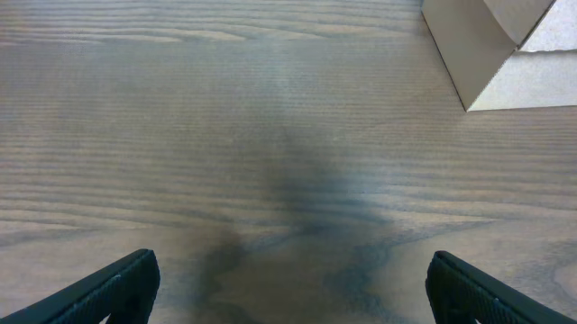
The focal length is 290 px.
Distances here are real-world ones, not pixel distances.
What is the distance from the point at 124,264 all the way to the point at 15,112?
0.242m

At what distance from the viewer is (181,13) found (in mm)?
294

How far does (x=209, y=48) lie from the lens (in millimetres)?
268

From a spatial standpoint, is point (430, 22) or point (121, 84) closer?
point (121, 84)

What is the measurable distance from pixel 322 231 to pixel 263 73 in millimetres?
144

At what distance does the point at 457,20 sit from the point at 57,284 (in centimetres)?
33.2

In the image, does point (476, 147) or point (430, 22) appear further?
point (430, 22)

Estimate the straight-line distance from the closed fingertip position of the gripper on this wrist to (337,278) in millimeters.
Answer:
86

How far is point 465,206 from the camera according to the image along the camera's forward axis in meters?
0.190

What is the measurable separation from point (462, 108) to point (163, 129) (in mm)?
234

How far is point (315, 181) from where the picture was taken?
7.87 inches

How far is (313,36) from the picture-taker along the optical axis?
0.274 m

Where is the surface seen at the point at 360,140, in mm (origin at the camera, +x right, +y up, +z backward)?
(51, 16, -216)

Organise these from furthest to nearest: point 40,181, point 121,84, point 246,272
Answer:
point 121,84 → point 40,181 → point 246,272

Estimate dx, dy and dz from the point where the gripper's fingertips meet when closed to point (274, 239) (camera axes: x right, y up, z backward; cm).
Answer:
(-0.9, -1.4, -8.5)

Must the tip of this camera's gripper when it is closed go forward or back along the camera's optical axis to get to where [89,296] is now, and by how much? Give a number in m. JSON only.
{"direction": "back", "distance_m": 0.030}

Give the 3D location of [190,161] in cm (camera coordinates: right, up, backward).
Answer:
(-7.2, 0.1, -20.9)

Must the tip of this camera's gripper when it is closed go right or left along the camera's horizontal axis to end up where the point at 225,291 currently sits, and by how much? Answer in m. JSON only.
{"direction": "left", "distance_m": 0.036}

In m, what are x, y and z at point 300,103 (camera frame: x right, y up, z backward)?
(0.008, 0.047, -0.234)

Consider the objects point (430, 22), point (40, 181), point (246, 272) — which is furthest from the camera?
point (430, 22)

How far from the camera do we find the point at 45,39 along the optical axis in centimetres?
27.7

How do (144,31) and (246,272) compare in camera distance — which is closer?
(246,272)

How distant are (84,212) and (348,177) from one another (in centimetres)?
17.7

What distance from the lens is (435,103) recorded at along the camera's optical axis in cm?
23.3

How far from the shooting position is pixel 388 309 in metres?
0.161

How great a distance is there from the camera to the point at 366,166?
0.205 meters

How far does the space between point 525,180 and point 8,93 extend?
1.333 feet
